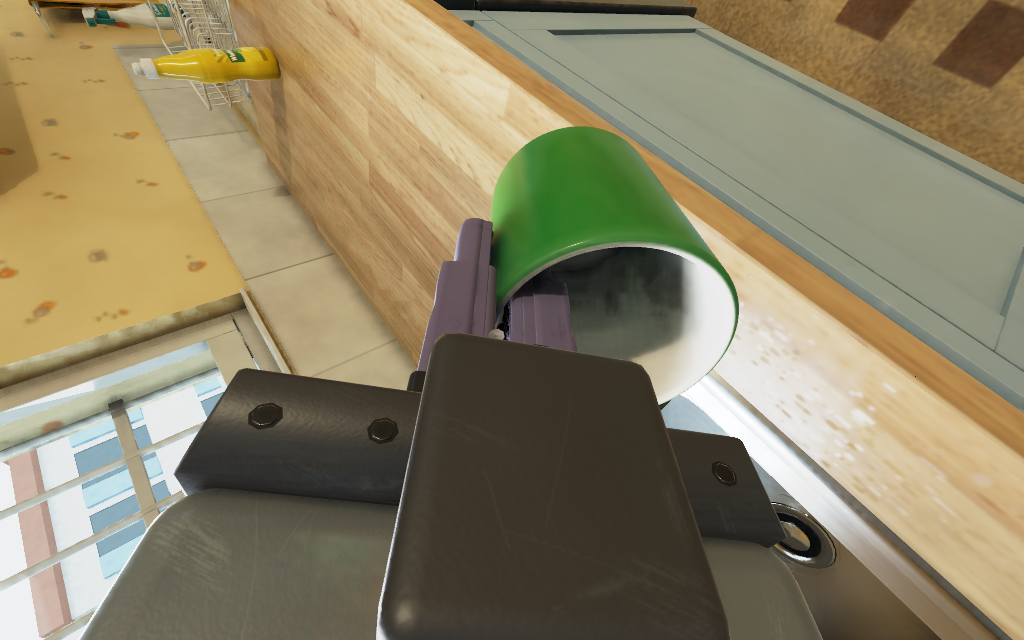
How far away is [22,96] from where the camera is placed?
1.15 m

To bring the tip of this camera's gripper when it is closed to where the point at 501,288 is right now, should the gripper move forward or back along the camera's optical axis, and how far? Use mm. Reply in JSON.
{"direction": "back", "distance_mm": 40}

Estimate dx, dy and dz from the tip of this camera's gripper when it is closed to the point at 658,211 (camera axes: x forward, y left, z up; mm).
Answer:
(-38, -46, 7)

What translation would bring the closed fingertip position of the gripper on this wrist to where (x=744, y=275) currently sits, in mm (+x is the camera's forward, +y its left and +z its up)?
(121, -160, 6)

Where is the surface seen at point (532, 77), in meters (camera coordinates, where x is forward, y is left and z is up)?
(0.383, -0.019, 0.223)

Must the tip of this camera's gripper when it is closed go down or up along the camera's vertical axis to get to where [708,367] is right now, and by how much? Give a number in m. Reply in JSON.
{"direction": "down", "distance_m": 0.040}

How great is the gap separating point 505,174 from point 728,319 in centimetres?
10.4

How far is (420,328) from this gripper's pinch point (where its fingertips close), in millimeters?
635

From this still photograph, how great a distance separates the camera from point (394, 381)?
0.84 m

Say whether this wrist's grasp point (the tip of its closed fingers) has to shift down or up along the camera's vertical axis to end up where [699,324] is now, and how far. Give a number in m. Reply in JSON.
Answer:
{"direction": "down", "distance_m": 0.025}

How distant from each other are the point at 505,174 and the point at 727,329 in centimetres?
10.6

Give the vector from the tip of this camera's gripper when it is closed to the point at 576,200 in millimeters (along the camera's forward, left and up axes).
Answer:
(-34, -24, 11)

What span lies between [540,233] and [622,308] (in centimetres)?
8.4

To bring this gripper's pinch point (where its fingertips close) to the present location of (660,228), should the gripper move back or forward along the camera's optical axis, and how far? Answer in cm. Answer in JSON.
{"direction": "back", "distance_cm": 4.8}

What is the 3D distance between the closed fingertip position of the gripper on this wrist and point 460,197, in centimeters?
37.1

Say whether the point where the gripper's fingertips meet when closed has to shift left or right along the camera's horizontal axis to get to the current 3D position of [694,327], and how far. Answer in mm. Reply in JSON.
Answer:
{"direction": "right", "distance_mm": 69}

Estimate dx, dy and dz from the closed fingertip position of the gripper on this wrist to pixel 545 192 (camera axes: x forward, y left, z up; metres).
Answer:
(-0.022, -0.016, 0.017)

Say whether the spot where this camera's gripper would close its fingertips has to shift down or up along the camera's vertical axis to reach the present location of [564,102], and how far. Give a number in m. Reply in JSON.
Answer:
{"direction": "up", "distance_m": 0.165}

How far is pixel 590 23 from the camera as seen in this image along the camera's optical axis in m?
0.70

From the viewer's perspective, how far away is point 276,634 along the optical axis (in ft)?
0.15
